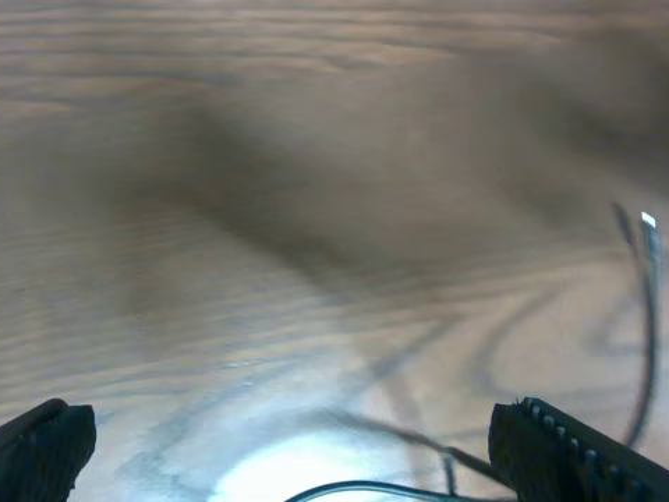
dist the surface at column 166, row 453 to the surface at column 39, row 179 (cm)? Approximately 17.6 cm.
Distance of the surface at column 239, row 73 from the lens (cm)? Approximately 29.6 cm.
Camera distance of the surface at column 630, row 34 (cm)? Approximately 38.6 cm.
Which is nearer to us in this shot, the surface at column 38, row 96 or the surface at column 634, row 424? The surface at column 38, row 96.
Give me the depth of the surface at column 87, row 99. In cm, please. Approximately 26.8 cm.
